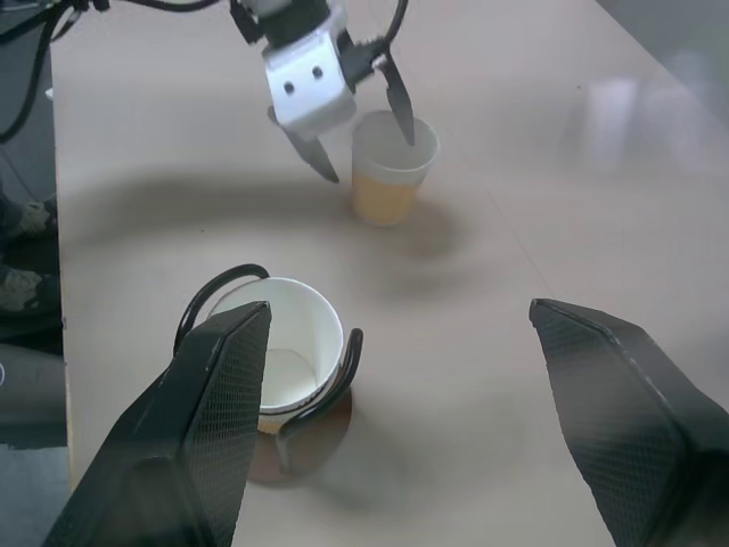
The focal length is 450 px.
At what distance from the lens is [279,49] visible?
0.842 feet

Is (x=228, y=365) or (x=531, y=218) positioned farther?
(x=531, y=218)

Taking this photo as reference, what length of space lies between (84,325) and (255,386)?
30.3 cm

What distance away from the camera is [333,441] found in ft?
1.006

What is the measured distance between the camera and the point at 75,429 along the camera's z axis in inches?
11.68

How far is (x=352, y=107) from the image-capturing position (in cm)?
25.5

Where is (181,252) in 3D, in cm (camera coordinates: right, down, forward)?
(-14.9, -1.8, 37.5)

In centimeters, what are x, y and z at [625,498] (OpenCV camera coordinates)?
(4.2, 3.5, 6.9)

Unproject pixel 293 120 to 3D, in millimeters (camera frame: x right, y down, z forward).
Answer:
(-37, -87, 253)

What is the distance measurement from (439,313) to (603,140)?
0.322 meters

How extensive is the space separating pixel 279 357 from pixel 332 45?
0.210m

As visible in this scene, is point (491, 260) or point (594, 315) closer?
point (594, 315)

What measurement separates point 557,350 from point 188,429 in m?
0.072

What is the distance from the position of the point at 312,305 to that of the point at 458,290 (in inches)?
6.99

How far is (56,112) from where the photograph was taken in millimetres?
424

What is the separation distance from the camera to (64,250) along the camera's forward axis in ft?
1.173

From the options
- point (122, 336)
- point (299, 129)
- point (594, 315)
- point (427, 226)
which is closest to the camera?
point (594, 315)

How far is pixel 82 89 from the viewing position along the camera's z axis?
0.446 m

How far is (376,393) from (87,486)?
0.286 metres

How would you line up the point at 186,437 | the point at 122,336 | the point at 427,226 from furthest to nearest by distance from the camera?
the point at 427,226, the point at 122,336, the point at 186,437

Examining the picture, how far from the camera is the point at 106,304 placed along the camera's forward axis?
344 mm

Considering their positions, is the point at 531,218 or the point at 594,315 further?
the point at 531,218

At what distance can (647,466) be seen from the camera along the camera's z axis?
0.211ft
